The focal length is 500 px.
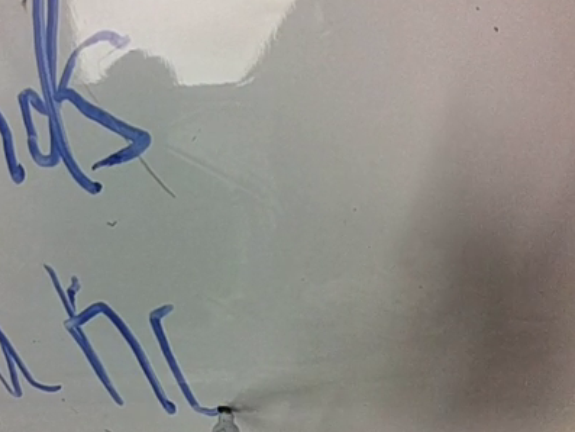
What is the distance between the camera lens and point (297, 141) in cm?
10.7

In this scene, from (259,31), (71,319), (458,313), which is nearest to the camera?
(259,31)

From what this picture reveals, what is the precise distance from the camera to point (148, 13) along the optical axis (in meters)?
0.10

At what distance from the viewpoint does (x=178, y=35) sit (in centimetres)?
10.0

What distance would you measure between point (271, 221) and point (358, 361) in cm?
4.6

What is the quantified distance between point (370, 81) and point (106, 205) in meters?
0.07

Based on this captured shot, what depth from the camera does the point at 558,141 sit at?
0.317 feet

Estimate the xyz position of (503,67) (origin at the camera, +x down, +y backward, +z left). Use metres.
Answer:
(-0.030, -0.093, -0.044)

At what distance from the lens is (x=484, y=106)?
9.7 cm

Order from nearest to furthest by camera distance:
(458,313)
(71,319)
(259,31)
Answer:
(259,31) → (458,313) → (71,319)

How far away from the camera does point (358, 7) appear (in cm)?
9.3

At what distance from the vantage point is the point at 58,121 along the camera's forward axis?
113 millimetres

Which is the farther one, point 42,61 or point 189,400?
point 189,400

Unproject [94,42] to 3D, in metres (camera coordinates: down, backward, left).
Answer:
(-0.040, -0.103, 0.042)

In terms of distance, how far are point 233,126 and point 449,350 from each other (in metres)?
0.08

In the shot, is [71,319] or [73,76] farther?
[71,319]

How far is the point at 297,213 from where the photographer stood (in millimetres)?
114

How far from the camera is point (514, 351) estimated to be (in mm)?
120

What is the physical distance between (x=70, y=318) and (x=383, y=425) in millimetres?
101

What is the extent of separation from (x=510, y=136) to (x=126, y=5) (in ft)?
0.28

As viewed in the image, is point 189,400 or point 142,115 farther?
point 189,400

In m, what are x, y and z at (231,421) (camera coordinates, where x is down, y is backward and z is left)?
(0.059, -0.135, 0.015)

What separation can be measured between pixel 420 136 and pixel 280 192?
3.3 centimetres
